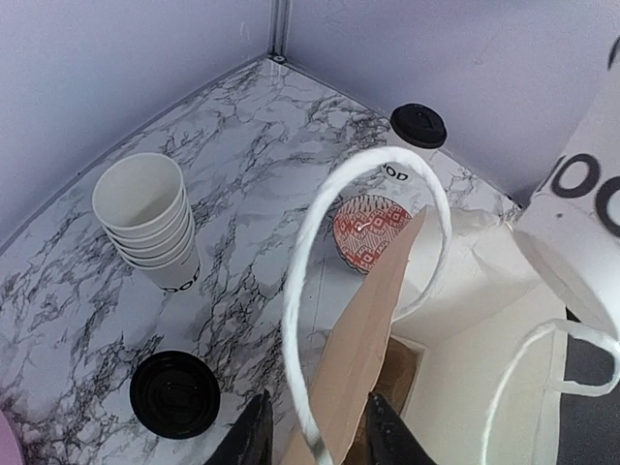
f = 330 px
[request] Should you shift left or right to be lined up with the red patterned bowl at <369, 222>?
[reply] I'm going with right.
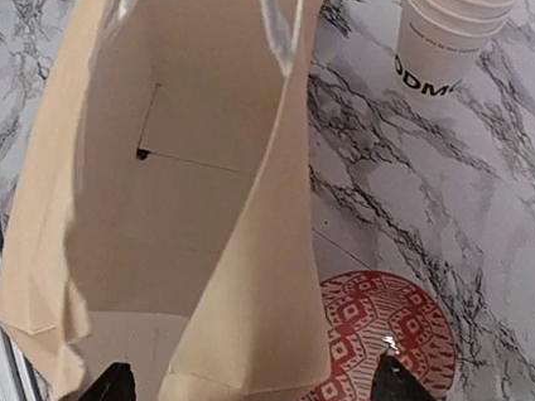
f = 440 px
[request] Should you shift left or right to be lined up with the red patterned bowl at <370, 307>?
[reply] I'm going with right.
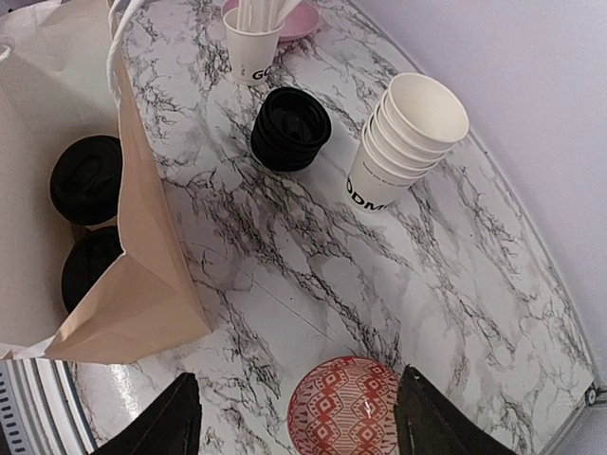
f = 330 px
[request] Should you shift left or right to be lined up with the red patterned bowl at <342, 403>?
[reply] I'm going with right.
